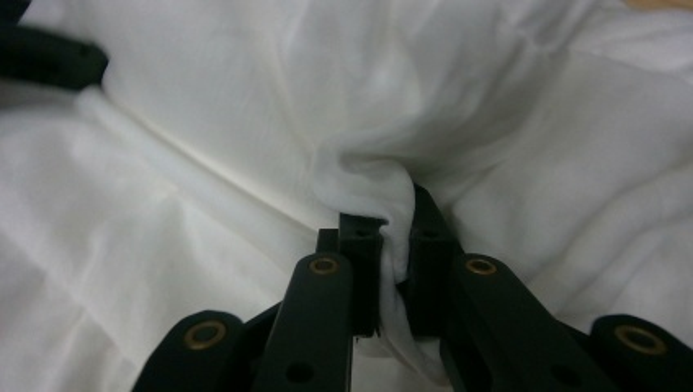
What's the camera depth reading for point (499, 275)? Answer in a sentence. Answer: That's 7.0 centimeters.
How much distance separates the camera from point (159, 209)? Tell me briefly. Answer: Looks like 13.7 centimeters.
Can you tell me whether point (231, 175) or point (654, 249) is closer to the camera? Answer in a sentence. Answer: Point (654, 249) is the nearer one.
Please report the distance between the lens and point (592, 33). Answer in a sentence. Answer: It's about 14.1 centimeters away.
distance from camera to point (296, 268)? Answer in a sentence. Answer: Point (296, 268) sits about 7.4 centimeters away.
